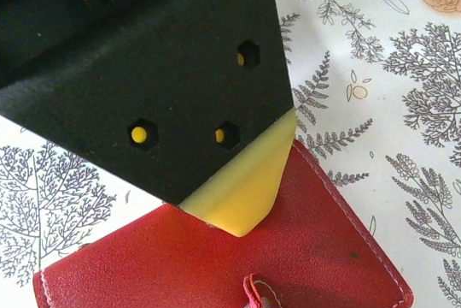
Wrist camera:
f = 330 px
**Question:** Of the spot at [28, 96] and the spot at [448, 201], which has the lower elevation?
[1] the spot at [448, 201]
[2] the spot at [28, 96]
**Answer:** 1

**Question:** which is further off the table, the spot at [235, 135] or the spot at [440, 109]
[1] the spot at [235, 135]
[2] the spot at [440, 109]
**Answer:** 1

